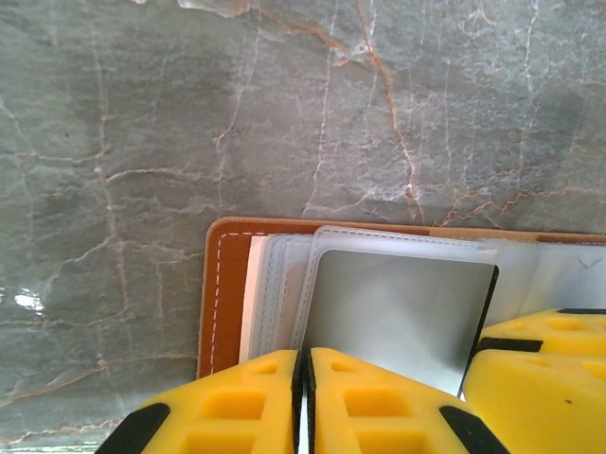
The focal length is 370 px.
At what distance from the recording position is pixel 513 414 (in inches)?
3.41

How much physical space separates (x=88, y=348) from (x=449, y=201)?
3.87 inches

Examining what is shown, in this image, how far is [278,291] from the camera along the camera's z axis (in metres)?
0.091

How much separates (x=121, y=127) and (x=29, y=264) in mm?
33

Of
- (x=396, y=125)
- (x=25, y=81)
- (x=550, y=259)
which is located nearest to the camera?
(x=25, y=81)

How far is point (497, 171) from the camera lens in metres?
0.107

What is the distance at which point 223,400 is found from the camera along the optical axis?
7.0 centimetres

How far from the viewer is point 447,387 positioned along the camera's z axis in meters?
0.115

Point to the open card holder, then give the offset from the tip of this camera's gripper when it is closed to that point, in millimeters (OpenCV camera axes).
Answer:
(225,294), offset (-18, -19, -6)

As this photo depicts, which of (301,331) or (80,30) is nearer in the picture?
(80,30)

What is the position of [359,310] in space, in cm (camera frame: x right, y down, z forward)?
(1.6, 2.2, 9.9)

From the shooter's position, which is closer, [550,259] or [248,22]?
[248,22]

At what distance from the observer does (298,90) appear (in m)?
0.081

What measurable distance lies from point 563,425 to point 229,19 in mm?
107

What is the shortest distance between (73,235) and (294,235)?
0.047 meters

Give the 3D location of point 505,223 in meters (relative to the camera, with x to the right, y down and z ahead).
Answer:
(0.064, -0.001, 0.114)

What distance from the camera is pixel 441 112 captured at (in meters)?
0.094

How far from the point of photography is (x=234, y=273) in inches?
3.43
